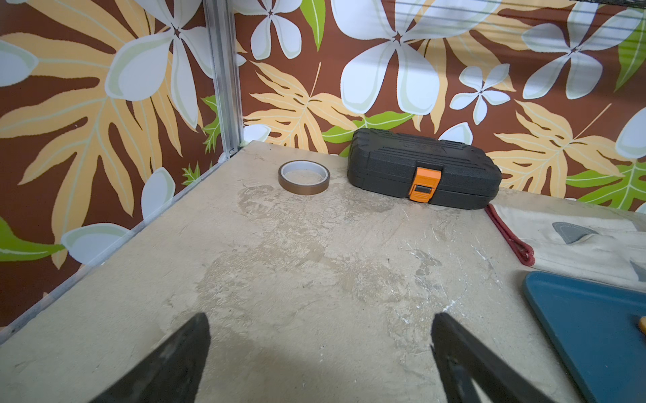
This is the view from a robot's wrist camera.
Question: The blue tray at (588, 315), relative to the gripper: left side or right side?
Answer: Hmm, right.

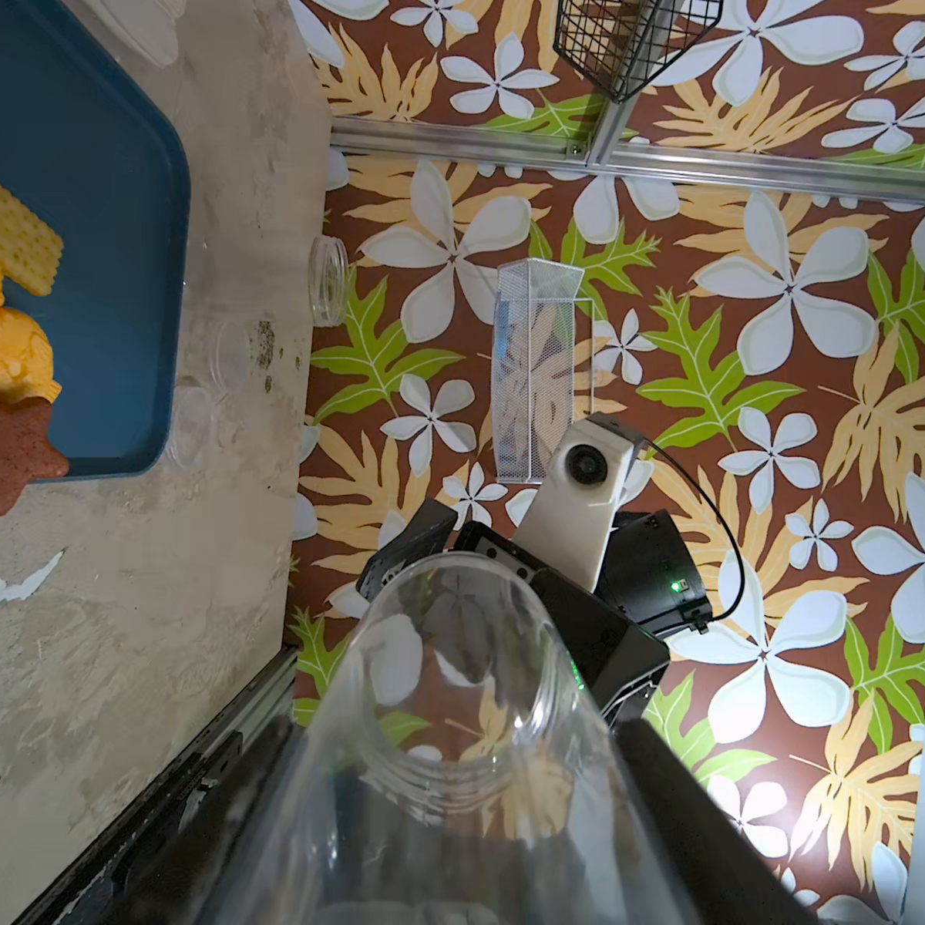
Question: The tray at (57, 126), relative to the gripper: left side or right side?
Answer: Hmm, left.

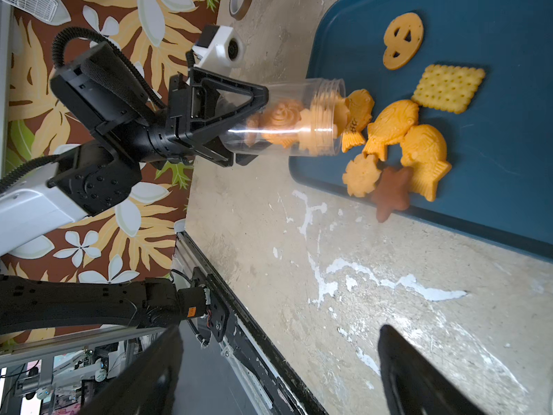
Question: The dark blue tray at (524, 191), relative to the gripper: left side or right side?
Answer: Hmm, right.

